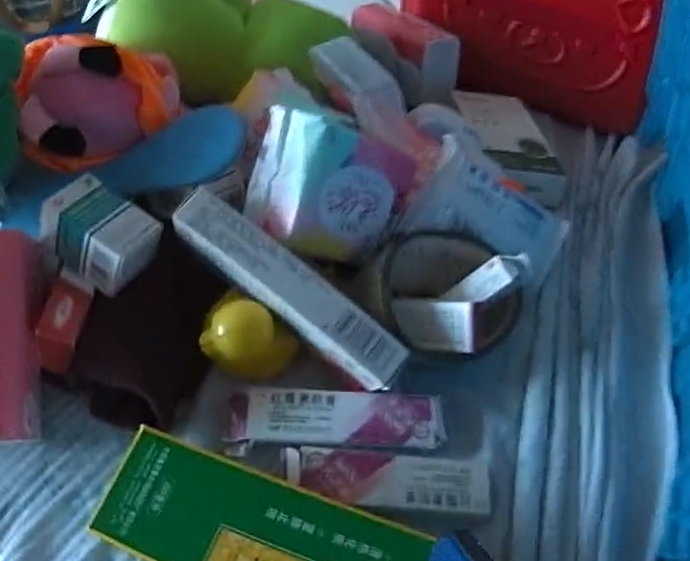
- the depth at the spot at pixel column 204, row 197? Answer in a sentence.
- That's 10.2 inches.
- For this image, determine the depth of the spot at pixel column 113, row 83. Tell me briefly.
- Depth: 10.7 inches.
- Give the depth of the spot at pixel column 452, row 277 relative to the camera. Tell me briefly.
- 11.9 inches from the camera.
- How far apart are the spot at pixel column 165, row 363 and the spot at pixel column 660, row 506 in real space, point to point? Answer in a sentence.
- That's roughly 11.6 inches.
- How much distance lies between the spot at pixel column 113, row 83 and the spot at pixel column 11, row 78, point to point? Tell me briefly.
- Around 2.4 inches, point to point.
- The spot at pixel column 11, row 78 — depth? Answer in a sentence.
- That's 9.4 inches.
- Work out how far the spot at pixel column 660, row 506 is from the camera's viewpoint. Answer in a sentence.
- The spot at pixel column 660, row 506 sits about 9.6 inches away.
